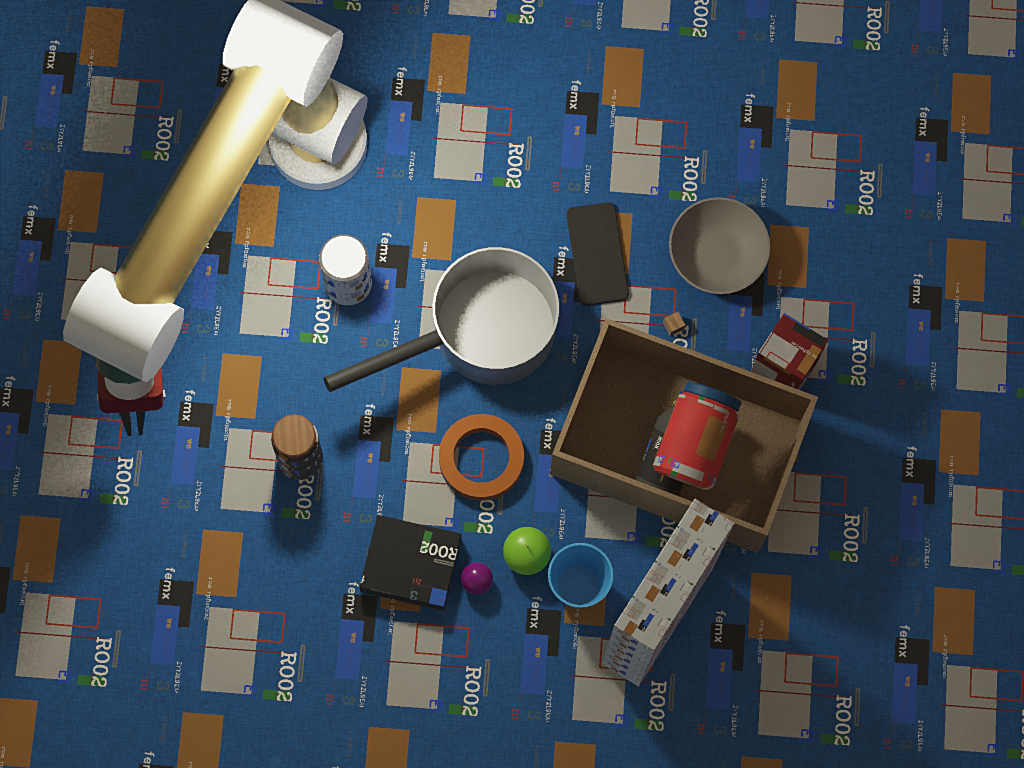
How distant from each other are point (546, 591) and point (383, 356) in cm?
38.4

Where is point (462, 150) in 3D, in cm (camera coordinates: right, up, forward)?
(-6.9, 32.8, 357.4)

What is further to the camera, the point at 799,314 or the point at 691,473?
the point at 799,314

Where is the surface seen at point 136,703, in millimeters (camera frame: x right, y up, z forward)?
(-497, -423, 3372)

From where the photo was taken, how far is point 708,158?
357.6 centimetres

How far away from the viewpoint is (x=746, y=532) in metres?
3.345

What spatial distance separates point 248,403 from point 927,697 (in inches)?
39.25

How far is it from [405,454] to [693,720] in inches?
20.79

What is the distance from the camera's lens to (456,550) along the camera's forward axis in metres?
3.395

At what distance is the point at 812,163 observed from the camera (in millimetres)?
3576

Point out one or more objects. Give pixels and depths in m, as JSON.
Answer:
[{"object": "ball", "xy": [477, 578], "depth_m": 3.377}, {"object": "can", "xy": [345, 269], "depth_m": 3.400}]

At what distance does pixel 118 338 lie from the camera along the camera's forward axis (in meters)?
3.120

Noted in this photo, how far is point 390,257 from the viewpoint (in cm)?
353.3

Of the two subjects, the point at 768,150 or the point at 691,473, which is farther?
the point at 768,150

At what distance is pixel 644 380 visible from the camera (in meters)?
3.490

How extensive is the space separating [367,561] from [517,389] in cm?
31.9

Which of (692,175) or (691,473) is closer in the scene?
(691,473)

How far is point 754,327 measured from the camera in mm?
3514
